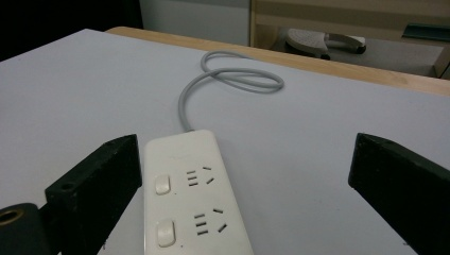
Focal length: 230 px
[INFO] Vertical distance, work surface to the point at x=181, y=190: 3 centimetres
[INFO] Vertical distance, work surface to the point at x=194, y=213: 3 centimetres
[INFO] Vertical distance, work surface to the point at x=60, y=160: 0 centimetres
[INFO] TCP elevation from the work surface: 11 centimetres
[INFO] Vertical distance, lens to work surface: 19 centimetres
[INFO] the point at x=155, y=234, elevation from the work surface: 3 centimetres
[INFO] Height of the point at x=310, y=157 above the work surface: 0 centimetres
